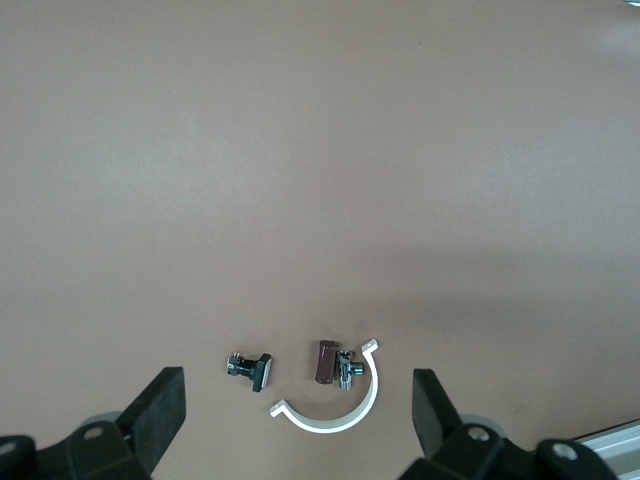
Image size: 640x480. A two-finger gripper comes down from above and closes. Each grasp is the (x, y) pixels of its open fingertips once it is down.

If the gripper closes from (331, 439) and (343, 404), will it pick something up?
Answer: Yes

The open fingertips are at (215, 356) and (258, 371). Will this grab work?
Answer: No

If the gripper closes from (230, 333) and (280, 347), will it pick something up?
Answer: No

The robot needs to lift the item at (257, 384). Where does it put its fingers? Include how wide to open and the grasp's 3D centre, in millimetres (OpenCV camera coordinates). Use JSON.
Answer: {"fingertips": [[248, 392], [262, 344]], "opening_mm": 81, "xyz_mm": [-106, 194, 603]}

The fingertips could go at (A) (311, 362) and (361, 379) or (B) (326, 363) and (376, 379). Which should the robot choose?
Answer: A

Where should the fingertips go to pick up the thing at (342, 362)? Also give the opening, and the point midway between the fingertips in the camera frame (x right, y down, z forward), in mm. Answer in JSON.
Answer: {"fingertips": [[312, 349], [354, 385]], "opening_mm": 89, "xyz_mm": [17, 194, 608]}

